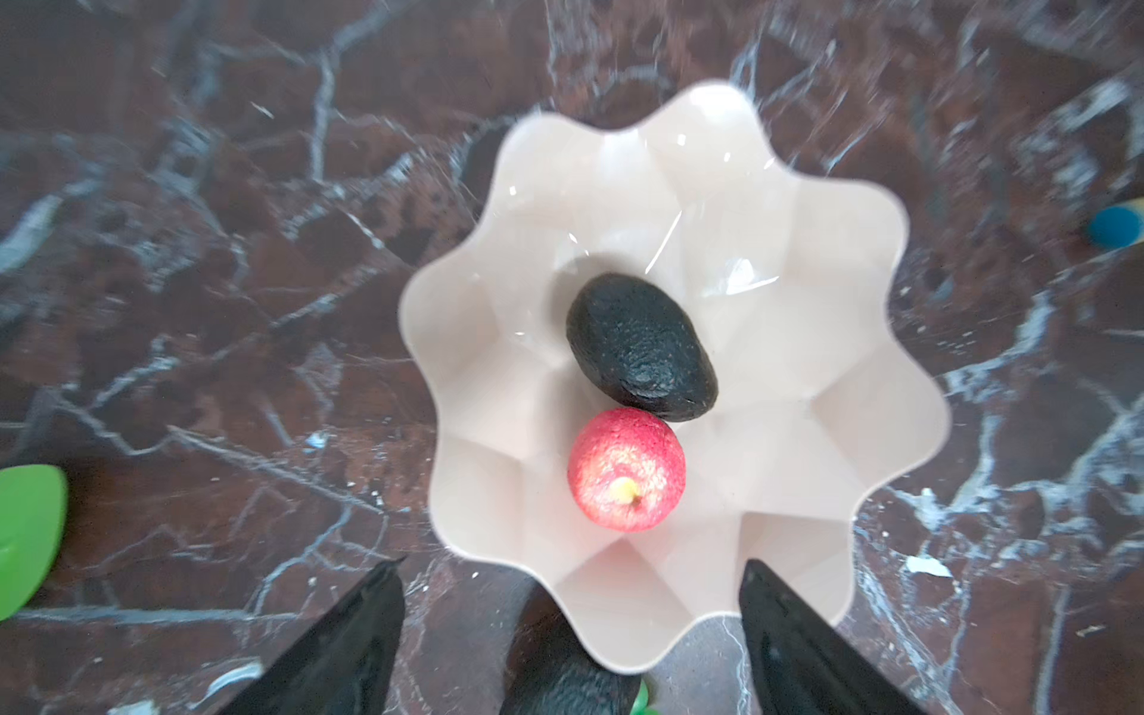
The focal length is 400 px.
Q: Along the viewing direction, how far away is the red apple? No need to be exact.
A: Roughly 18cm.
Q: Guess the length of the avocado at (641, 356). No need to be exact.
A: 9cm, roughly.
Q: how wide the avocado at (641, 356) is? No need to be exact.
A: 6cm or so.
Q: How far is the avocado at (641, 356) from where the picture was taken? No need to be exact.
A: It's roughly 19cm from the lens.
